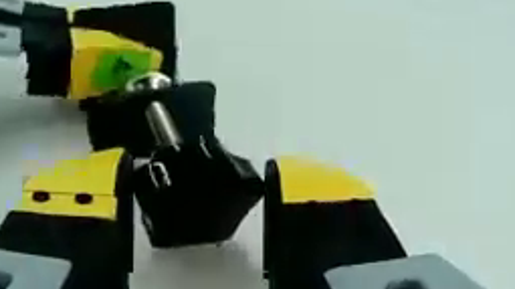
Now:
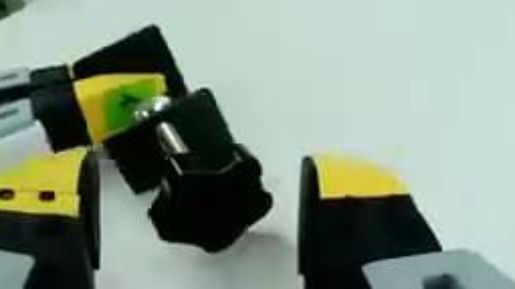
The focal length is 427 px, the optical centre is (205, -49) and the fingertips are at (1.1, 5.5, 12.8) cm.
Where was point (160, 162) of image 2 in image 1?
[144, 141]
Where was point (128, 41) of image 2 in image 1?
[138, 8]
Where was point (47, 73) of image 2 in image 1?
[42, 10]
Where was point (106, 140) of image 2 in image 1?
[86, 98]
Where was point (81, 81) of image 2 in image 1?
[79, 31]
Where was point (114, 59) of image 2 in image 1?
[118, 21]
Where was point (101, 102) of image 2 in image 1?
[96, 58]
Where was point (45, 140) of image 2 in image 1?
[25, 75]
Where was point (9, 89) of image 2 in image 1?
[1, 12]
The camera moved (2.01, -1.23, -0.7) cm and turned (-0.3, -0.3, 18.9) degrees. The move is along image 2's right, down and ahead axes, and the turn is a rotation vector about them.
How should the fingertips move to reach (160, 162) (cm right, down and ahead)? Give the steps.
Match in image 1: (144, 141)
Lens distortion: too large to triangulate
Depth by eye ~ 15.3 cm
Right of the camera ~ -1.8 cm
Down from the camera ~ 8.3 cm
Offset = (right, down, depth) - fingertips = (-1.8, 8.3, 15.3) - (1.1, 5.5, 12.8) = (-2.9, 2.8, 2.5) cm
Between the fingers? no
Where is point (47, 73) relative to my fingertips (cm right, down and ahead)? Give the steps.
Match in image 1: (42, 10)
Lens distortion: too large to triangulate
Depth by eye ~ 20.5 cm
Right of the camera ~ -8.2 cm
Down from the camera ~ 6.4 cm
Offset = (right, down, depth) - fingertips = (-8.2, 6.4, 20.5) - (1.1, 5.5, 12.8) = (-9.3, 0.9, 7.7) cm
Between the fingers? no
